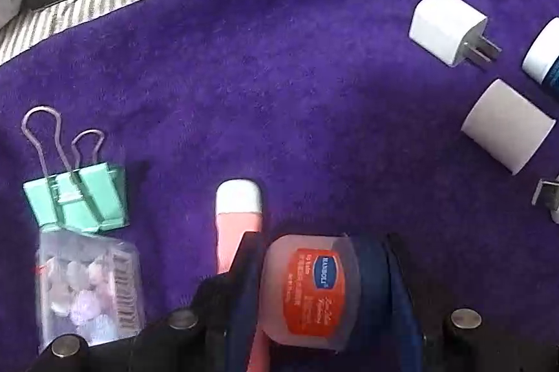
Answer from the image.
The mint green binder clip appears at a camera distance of 134 mm.
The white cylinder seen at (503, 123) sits 146 mm from the camera.
